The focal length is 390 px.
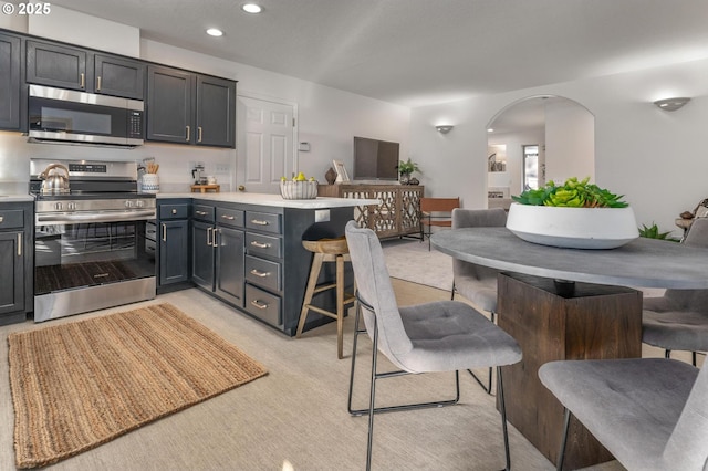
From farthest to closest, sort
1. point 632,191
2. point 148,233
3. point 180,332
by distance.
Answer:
1. point 632,191
2. point 148,233
3. point 180,332

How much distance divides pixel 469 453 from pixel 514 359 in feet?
1.67

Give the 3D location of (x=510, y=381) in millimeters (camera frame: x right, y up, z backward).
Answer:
(666, -624, -1648)

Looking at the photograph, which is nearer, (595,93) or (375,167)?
(595,93)

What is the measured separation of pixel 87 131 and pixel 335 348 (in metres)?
2.86

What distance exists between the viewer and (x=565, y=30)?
12.7ft

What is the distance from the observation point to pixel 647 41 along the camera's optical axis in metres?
4.18

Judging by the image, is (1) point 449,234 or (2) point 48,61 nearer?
(1) point 449,234

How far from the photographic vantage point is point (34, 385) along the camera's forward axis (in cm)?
196

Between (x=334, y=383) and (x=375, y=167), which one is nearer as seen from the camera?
(x=334, y=383)

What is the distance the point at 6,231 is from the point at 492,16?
430cm

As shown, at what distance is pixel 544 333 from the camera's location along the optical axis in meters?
1.43

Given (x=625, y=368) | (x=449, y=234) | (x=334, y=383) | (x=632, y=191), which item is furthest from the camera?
(x=632, y=191)

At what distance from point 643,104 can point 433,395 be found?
17.7 feet

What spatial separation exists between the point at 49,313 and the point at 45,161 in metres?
1.35

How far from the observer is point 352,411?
1.77m

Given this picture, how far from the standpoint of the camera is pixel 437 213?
7.40 meters

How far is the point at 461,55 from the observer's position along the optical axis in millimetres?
4648

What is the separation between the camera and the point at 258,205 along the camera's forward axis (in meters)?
2.74

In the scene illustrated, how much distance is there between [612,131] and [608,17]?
7.62 ft

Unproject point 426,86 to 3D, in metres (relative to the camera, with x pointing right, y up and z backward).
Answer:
(1.15, 2.35, -6.12)

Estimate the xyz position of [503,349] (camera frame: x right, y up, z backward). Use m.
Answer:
(0.48, -0.36, -1.23)

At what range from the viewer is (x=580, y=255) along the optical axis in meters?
1.21
